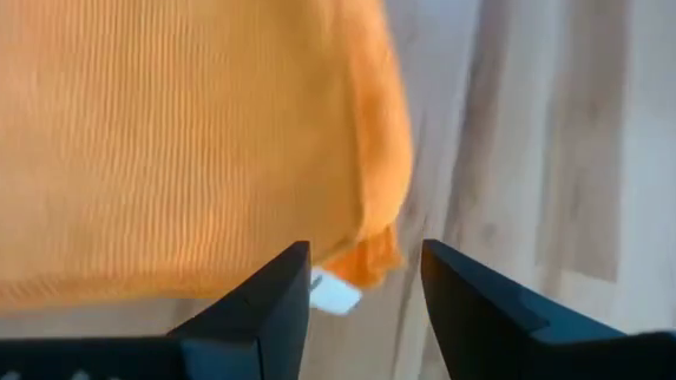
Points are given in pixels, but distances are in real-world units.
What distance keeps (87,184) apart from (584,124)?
23.0 cm

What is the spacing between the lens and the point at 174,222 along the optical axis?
0.139 m

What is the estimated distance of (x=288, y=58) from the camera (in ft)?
0.538

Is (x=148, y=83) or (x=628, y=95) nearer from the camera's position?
(x=148, y=83)

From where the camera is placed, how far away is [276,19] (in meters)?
0.167

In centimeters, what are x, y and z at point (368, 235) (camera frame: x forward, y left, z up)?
(15.4, -1.2, -1.8)

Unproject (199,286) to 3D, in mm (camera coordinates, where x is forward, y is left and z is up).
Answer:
(136, 50, -35)

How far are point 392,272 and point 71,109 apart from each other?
14.0 centimetres

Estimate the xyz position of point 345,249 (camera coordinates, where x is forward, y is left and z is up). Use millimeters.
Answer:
(149, -3, -23)

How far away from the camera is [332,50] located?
16.5 cm

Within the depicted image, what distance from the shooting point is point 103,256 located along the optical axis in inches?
5.16

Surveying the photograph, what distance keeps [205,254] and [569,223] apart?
0.165m

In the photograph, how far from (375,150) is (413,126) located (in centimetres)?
2.8

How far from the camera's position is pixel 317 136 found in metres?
0.158

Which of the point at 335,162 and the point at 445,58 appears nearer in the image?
the point at 335,162

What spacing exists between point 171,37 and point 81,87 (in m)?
0.040

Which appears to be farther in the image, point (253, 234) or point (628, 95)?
point (628, 95)

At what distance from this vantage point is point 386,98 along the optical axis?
166 millimetres

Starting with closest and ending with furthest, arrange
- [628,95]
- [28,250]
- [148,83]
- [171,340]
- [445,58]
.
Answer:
[171,340] → [28,250] → [148,83] → [445,58] → [628,95]

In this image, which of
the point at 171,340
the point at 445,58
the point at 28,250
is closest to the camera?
the point at 171,340

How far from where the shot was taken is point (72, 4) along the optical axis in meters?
0.150

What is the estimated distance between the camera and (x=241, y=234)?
14.4 cm

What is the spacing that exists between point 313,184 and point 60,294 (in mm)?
96
